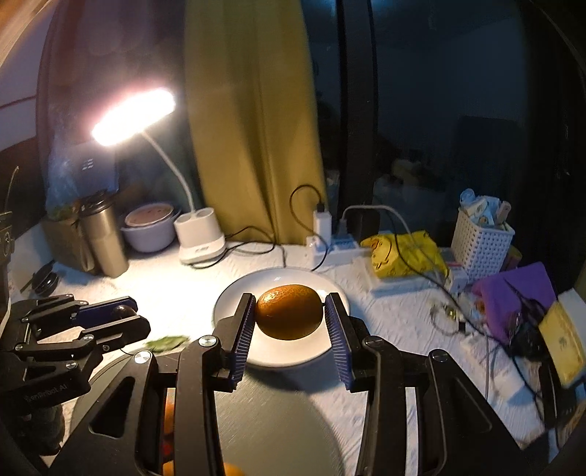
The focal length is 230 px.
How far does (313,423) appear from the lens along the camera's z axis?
0.167 m

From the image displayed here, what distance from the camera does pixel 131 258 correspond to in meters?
0.429

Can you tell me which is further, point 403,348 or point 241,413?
point 403,348

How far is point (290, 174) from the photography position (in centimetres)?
40.2

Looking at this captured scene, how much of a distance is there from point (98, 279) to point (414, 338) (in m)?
0.583

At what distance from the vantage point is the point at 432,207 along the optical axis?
48.0 cm

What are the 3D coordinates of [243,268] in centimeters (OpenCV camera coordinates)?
(-8.7, 5.3, 41.1)

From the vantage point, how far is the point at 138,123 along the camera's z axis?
254 mm

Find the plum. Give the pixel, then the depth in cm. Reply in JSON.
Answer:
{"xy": [123, 311], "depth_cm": 13.3}

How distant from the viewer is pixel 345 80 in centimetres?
35.1

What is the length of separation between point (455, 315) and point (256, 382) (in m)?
0.291

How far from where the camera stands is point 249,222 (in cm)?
48.5

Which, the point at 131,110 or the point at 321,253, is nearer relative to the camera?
the point at 131,110

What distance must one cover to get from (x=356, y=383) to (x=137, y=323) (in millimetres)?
141

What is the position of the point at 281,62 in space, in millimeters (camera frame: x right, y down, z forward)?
(-14, -283, 280)

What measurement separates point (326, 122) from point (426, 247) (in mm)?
302

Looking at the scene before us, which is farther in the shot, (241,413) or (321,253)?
(321,253)

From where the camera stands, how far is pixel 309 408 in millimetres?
183
